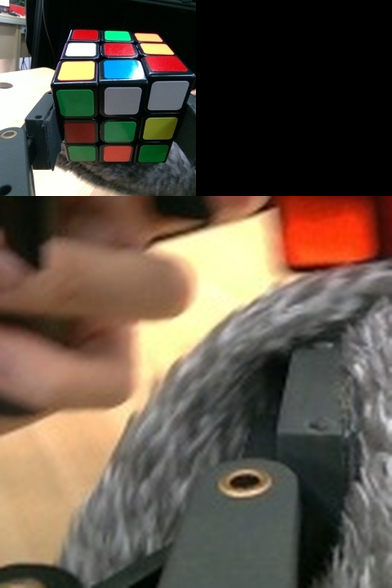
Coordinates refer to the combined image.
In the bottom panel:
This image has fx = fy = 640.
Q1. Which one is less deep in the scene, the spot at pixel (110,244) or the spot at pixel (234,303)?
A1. It's the spot at pixel (110,244).

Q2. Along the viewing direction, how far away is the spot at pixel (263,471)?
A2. Looks like 7.3 cm.

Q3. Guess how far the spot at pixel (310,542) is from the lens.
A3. Around 7.6 cm.

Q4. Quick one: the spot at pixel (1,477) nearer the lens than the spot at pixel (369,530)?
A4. Nope

